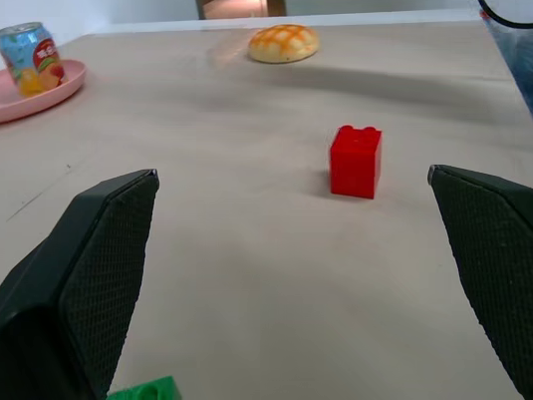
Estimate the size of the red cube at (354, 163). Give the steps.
True size ~ 4.7 cm
Endpoints: (353, 196), (356, 129)
Size in pixels = sqrt((356 - 353)**2 + (196 - 129)**2) = 67 px
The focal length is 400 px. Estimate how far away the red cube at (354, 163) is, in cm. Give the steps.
Distance from the camera = focal length * true size / size in pixels = 400 * 4.7 / 67 = 28.1 cm
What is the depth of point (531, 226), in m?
0.068
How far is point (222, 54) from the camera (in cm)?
61.2
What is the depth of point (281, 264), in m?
0.233
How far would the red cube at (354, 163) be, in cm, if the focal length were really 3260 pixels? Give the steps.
Distance from the camera = focal length * true size / size in pixels = 3260 * 4.7 / 67 = 228.7 cm
